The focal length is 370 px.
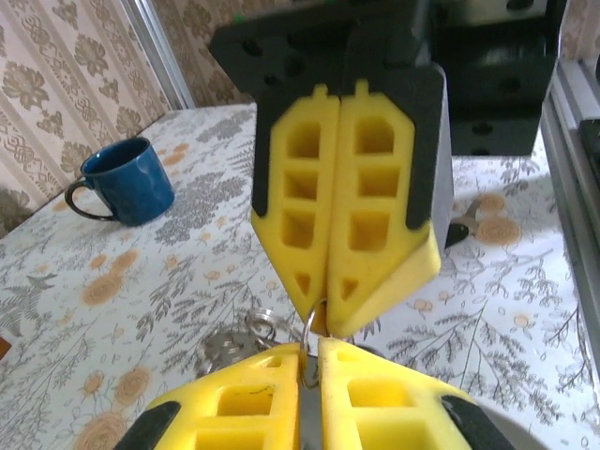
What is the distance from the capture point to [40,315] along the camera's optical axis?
0.381m

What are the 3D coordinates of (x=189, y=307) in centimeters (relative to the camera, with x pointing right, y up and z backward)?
(-10.6, -7.6, -34.2)

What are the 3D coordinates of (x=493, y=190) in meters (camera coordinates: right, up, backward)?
(0.194, 0.035, -0.369)

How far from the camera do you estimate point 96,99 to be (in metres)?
0.678

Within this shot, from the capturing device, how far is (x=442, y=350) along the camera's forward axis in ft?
0.834

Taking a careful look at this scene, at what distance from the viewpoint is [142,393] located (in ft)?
0.927

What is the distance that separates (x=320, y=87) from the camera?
10.0cm

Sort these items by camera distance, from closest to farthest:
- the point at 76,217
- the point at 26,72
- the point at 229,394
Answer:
the point at 229,394
the point at 76,217
the point at 26,72

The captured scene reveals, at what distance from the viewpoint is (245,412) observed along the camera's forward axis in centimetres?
7.3

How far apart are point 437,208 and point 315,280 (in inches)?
1.41

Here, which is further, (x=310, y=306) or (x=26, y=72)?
(x=26, y=72)

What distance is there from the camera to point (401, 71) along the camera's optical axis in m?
0.089

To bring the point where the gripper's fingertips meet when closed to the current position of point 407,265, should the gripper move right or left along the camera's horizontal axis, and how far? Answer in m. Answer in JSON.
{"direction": "right", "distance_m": 0.023}

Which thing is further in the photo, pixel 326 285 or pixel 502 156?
pixel 502 156

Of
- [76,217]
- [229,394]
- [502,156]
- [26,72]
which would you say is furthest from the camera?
[26,72]

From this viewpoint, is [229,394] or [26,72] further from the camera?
[26,72]

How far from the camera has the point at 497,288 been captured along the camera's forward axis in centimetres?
28.2

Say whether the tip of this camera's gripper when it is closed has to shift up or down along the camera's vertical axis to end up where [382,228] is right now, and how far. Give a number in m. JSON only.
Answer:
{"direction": "up", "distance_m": 0.034}

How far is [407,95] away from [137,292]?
1.188ft

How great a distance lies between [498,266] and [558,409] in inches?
4.48

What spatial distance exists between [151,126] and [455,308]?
717 mm

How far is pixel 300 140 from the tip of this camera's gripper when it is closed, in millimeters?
59

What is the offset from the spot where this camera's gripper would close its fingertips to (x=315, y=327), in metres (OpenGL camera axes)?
(0.001, 0.007, -0.003)

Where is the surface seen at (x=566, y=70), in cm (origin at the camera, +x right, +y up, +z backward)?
(38.9, 22.8, -53.3)

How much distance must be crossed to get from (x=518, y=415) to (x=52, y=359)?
1.235 ft

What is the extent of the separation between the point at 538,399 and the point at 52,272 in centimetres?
49.8

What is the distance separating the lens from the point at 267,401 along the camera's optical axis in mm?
69
